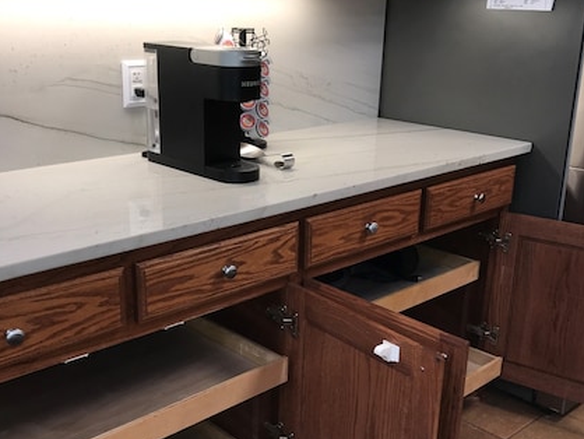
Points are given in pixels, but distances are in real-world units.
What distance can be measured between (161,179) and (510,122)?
1153mm

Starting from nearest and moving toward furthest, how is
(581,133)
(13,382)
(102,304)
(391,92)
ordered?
1. (102,304)
2. (13,382)
3. (581,133)
4. (391,92)

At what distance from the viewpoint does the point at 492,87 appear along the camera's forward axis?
2.29m

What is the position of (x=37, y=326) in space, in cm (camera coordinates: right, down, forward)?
(-42, 18, 119)

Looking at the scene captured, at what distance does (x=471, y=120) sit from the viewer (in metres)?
2.36

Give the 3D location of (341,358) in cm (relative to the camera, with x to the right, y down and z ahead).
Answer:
(10, 29, 149)

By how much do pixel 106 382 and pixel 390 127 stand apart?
130 centimetres

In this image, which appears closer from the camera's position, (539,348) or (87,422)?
(87,422)

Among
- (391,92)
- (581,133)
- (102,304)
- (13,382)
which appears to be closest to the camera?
(102,304)

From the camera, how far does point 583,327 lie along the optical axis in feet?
6.77

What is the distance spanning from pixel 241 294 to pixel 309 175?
0.38 m

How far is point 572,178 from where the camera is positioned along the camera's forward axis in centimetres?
214

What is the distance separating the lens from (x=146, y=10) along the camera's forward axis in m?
1.88

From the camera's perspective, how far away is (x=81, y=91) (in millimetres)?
1799

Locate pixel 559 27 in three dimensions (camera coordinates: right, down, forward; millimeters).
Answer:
(749, -537, 2100)

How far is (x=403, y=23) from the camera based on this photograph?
2.48 metres

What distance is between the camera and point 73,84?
1781mm

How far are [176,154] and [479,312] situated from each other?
1129 mm

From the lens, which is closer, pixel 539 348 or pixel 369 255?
pixel 369 255

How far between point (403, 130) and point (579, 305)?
75 centimetres

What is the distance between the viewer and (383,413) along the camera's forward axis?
141 centimetres

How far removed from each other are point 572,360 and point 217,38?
1.35 m
